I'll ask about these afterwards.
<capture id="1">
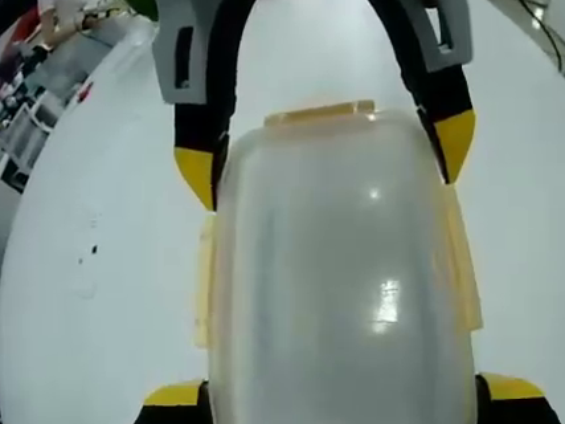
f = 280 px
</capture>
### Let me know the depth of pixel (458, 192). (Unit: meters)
0.176

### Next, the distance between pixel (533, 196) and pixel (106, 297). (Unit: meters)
0.402

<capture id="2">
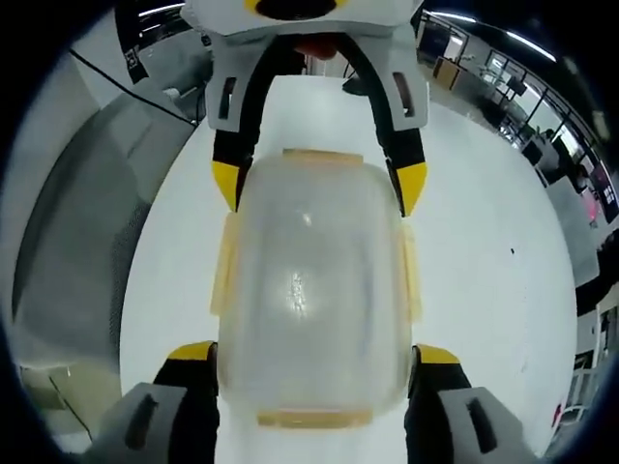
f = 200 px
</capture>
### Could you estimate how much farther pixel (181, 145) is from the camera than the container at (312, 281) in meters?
0.094

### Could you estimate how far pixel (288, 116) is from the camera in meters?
0.313

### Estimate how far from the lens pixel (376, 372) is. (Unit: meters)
0.151

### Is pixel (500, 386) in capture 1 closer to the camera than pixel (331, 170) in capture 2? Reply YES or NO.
YES

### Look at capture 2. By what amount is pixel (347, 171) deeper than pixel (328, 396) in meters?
0.075

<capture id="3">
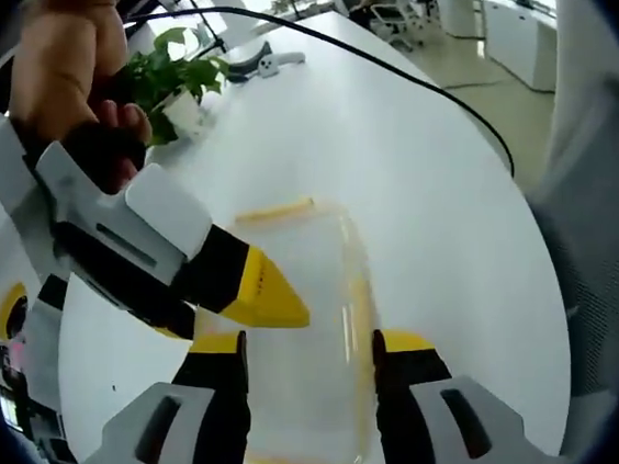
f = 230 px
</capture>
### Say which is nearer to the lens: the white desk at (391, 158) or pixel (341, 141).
white desk at (391, 158)

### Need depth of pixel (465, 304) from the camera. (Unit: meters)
0.150

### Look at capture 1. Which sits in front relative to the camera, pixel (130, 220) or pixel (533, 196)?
pixel (533, 196)

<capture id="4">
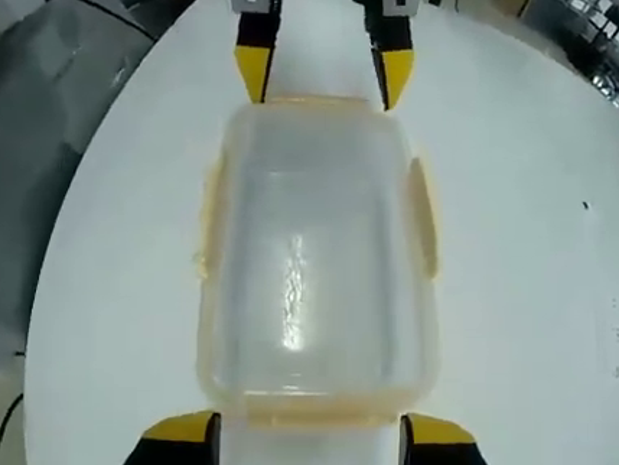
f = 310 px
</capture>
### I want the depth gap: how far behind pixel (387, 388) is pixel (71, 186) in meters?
0.051

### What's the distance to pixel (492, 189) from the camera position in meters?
0.260

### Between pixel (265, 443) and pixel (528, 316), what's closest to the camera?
pixel (265, 443)

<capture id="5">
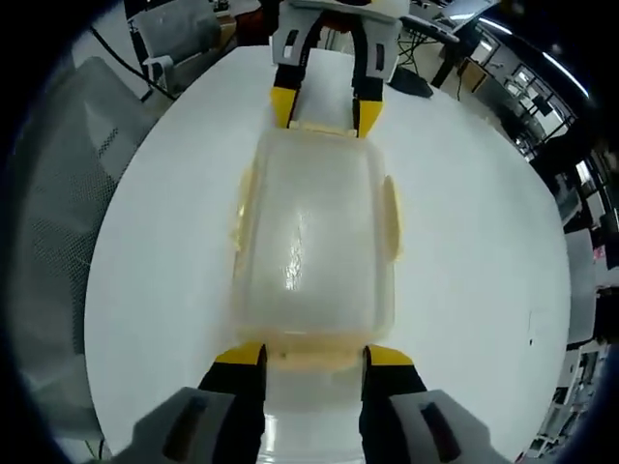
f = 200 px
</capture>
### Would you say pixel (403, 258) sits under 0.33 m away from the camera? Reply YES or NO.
YES

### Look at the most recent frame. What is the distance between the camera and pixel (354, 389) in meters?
0.123

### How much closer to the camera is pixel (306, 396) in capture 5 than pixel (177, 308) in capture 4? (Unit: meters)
0.076

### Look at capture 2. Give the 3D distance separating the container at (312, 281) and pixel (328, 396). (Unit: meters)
0.111

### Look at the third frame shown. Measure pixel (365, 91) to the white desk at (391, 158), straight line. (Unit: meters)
0.177

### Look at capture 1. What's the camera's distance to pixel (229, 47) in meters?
0.114

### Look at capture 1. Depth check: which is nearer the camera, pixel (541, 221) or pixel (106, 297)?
pixel (541, 221)

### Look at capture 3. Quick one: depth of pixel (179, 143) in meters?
0.515

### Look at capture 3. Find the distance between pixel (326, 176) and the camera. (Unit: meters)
0.266

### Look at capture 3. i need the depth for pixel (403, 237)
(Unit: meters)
0.198

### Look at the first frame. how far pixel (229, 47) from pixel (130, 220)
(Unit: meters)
0.227

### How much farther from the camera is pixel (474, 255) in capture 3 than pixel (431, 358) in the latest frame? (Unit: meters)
0.029

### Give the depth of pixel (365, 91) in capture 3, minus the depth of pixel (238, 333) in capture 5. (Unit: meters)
0.210

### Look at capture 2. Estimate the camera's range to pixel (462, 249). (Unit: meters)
0.224

